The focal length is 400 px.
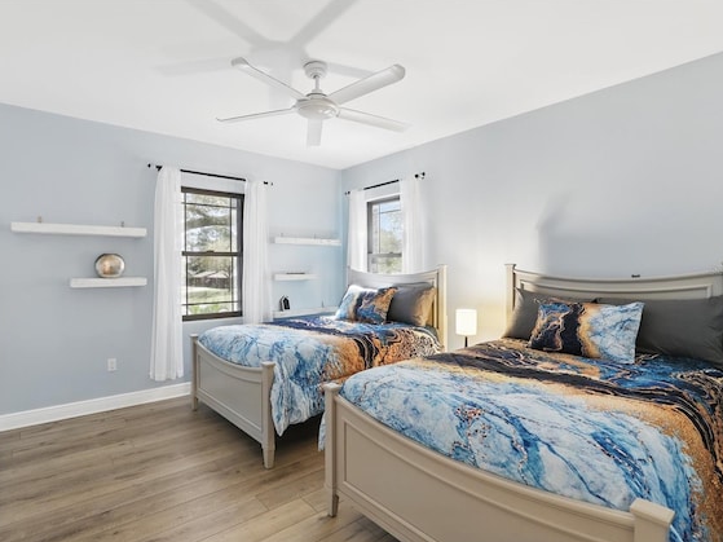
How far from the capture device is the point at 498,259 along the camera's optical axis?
3.83 meters

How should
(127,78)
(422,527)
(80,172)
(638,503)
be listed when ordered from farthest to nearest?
(80,172), (127,78), (422,527), (638,503)

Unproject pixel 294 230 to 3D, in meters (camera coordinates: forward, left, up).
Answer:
(5.06, 0.86, 0.51)

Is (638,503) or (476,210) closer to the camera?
(638,503)

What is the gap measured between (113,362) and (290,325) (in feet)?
5.60

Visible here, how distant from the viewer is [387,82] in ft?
7.53

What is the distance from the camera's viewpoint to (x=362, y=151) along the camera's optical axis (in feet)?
15.5

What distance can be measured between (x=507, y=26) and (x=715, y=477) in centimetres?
235

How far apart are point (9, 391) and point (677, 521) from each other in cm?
432

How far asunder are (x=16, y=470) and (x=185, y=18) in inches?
119

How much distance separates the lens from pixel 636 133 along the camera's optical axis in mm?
3018

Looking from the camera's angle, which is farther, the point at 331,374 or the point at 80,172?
the point at 80,172

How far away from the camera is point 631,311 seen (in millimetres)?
2564

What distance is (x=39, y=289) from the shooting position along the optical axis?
3.32m

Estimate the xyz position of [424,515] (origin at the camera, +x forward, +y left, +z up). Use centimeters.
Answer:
(169, -26, -101)

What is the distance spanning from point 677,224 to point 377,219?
306 centimetres

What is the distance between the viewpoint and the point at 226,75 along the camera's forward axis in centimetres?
280

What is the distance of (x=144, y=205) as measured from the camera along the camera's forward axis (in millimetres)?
3876

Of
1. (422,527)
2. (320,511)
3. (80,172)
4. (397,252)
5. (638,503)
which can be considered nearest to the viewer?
(638,503)

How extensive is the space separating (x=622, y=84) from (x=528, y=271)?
1.54 meters

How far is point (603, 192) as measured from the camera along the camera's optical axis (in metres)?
3.18

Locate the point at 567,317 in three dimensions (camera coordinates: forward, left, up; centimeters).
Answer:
(267, -132, -30)

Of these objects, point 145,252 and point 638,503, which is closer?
point 638,503
